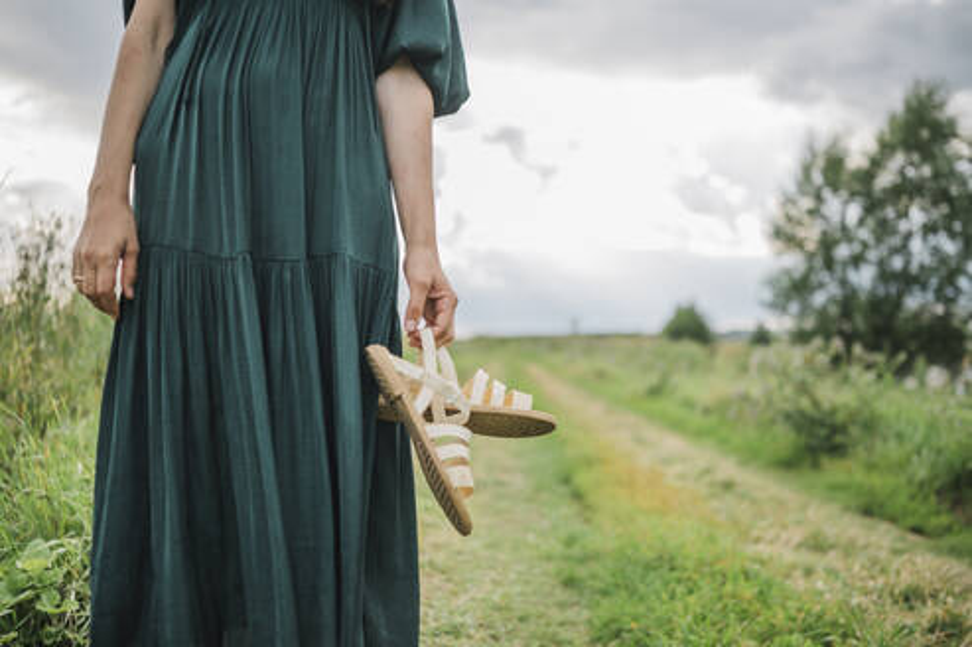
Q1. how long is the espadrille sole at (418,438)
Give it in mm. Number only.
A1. 240

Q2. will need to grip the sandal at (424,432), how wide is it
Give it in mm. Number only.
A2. 76

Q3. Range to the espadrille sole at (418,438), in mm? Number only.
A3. 927

